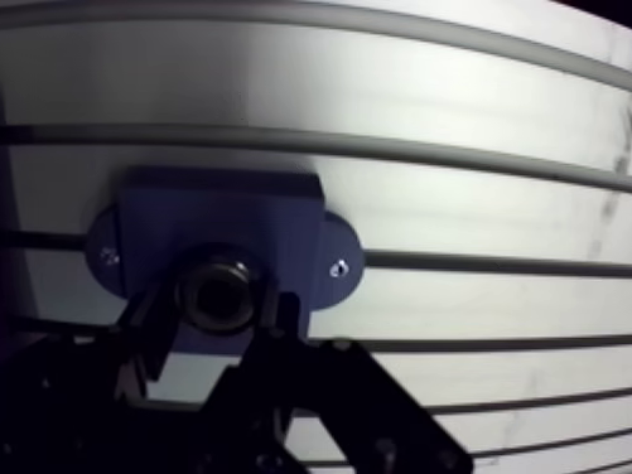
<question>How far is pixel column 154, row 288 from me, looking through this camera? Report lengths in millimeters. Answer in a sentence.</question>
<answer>It's roughly 159 mm from the lens.</answer>
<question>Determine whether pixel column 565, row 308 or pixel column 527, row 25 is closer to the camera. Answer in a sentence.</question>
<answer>Pixel column 527, row 25 is nearer the lens.</answer>
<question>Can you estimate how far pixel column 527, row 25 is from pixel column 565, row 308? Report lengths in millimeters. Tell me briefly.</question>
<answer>Roughly 151 mm in a straight line.</answer>
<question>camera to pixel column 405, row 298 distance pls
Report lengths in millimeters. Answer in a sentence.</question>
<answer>I'd estimate 224 mm.</answer>
